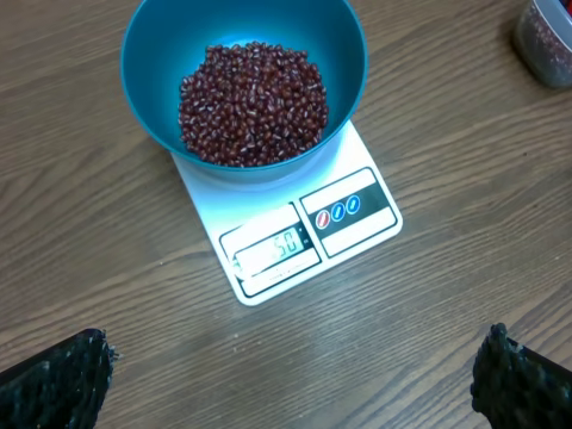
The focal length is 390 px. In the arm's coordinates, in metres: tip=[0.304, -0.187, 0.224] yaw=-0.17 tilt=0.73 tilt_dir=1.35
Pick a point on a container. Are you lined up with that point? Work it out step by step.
Container: pixel (547, 54)
Going straight down, the gripper lands at: (284, 332)
Error right in the image ≈ 0.230 m
Error up in the image ≈ 0.239 m
Image right, in the arm's axes = (cos(yaw), sin(yaw)) = (cos(-0.17), sin(-0.17)) = (0.986, -0.169)
Image up, in the arm's axes = (-sin(yaw), cos(yaw)) = (0.169, 0.986)
Move = error right × image right + error up × image up = 0.230 × (0.986, -0.169) + 0.239 × (0.169, 0.986) = (0.267, 0.197) m
Target = tip + move = (0.304, -0.187) + (0.267, 0.197) = (0.571, 0.010) m
Distance to move = √(0.267² + 0.197²) = 0.332 m
Lined up (within 0.02 m)? 0.332 ≥ 0.02, so no
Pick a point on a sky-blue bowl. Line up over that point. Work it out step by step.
Sky-blue bowl: pixel (155, 72)
Going straight down, the gripper lands at: (284, 332)
Error right in the image ≈ -0.102 m
Error up in the image ≈ 0.190 m
Image right, in the arm's axes = (cos(yaw), sin(yaw)) = (cos(-0.17), sin(-0.17)) = (0.986, -0.169)
Image up, in the arm's axes = (-sin(yaw), cos(yaw)) = (0.169, 0.986)
Move = error right × image right + error up × image up = -0.102 × (0.986, -0.169) + 0.190 × (0.169, 0.986) = (-0.068, 0.205) m
Target = tip + move = (0.304, -0.187) + (-0.068, 0.205) = (0.236, 0.018) m
Distance to move = √((-0.068)² + 0.205²) = 0.216 m
Lined up to begin with (within 0.02 m)? 0.216 ≥ 0.02, so no
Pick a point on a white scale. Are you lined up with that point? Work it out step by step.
White scale: pixel (310, 238)
Going straight down, the gripper lands at: (284, 332)
Error right in the image ≈ 0.020 m
Error up in the image ≈ 0.074 m
Image right, in the arm's axes = (cos(yaw), sin(yaw)) = (cos(-0.17), sin(-0.17)) = (0.986, -0.169)
Image up, in the arm's axes = (-sin(yaw), cos(yaw)) = (0.169, 0.986)
Move = error right × image right + error up × image up = 0.020 × (0.986, -0.169) + 0.074 × (0.169, 0.986) = (0.032, 0.070) m
Target = tip + move = (0.304, -0.187) + (0.032, 0.070) = (0.336, -0.117) m
Distance to move = √(0.032² + 0.070²) = 0.077 m
Lined up (within 0.02 m)? 0.077 ≥ 0.02, so no
